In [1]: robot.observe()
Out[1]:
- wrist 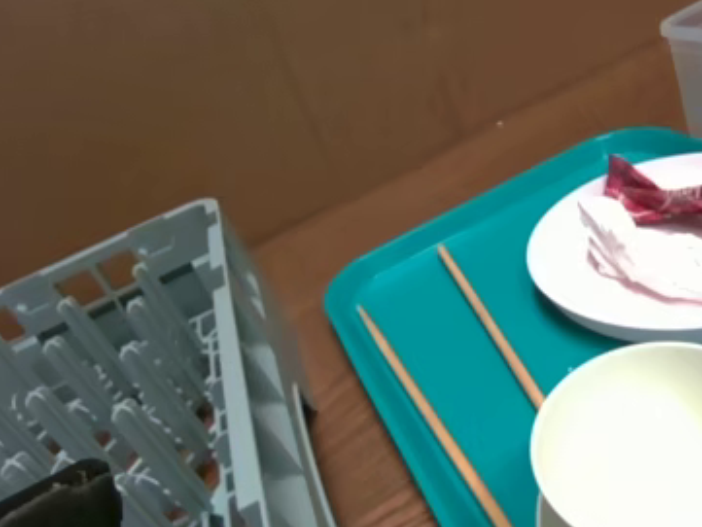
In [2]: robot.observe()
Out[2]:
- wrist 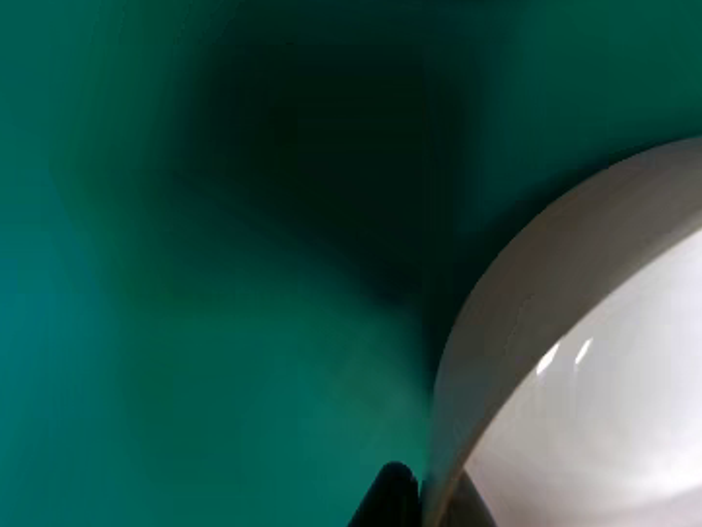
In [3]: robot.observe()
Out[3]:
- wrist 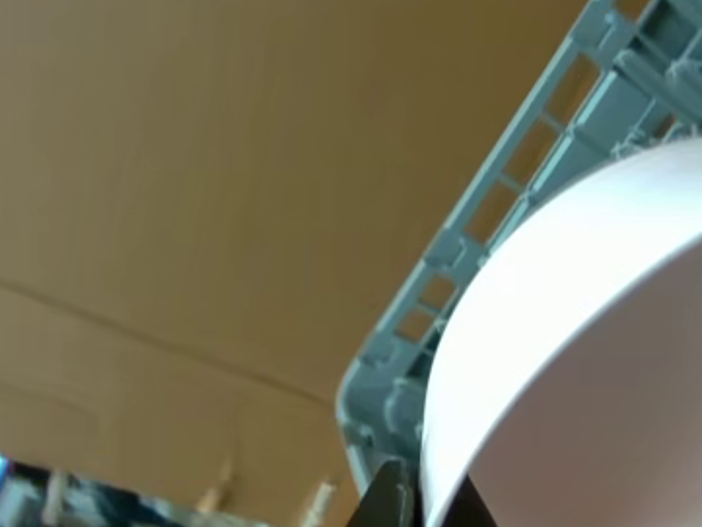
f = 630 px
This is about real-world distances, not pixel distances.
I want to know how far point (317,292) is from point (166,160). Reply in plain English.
Just about 0.170 meters.
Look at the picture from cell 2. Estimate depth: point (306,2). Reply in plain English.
It's about 0.099 meters away.
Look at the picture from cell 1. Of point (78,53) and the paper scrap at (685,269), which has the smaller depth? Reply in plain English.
It's the paper scrap at (685,269).
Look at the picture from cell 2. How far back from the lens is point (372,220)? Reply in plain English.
It's roughly 0.112 meters from the lens.
